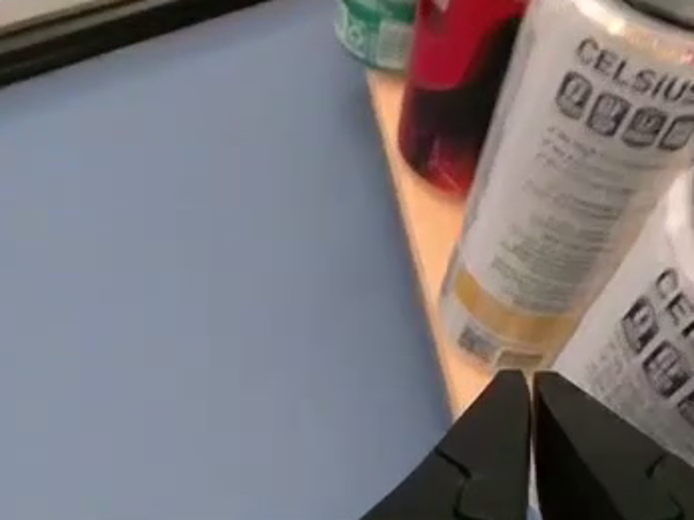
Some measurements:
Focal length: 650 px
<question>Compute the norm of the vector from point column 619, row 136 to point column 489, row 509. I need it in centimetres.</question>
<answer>Somewhere around 11.5cm.</answer>
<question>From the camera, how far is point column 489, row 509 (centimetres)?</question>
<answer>It's about 5.9cm away.</answer>
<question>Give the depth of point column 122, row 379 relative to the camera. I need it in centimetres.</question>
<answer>About 28.4cm from the camera.</answer>
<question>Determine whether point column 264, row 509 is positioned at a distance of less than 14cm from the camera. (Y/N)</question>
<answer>N</answer>
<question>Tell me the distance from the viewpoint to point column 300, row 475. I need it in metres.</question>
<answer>It's about 0.263m away.</answer>
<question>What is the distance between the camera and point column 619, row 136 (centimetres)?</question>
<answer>14.6cm from the camera.</answer>
